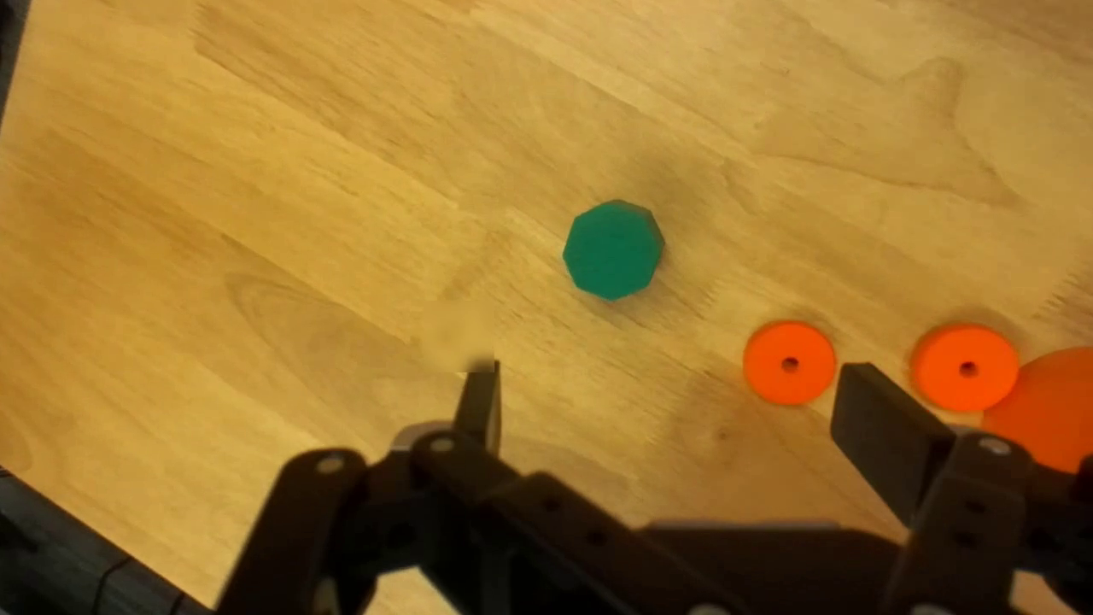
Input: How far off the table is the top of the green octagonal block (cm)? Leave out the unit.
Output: 4.0
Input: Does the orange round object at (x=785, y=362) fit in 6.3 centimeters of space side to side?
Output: yes
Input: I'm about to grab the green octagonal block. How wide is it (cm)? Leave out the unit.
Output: 3.6
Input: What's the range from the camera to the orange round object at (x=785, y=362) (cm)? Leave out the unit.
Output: 27.3
